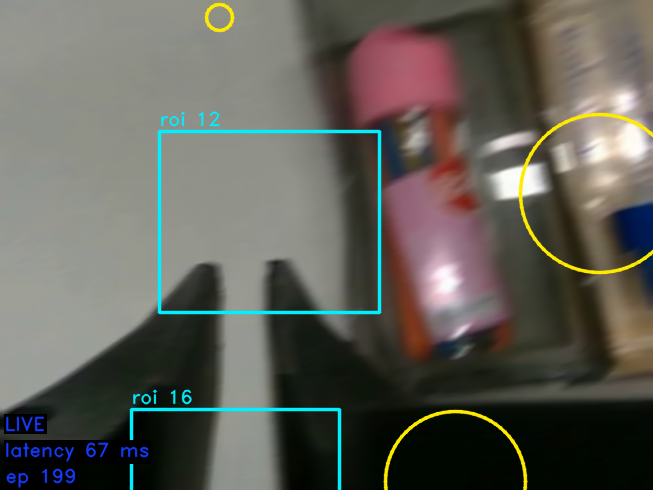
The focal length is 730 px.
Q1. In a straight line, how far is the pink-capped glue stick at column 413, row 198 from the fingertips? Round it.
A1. approx. 13 centimetres

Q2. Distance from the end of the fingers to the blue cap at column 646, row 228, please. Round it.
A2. approx. 18 centimetres

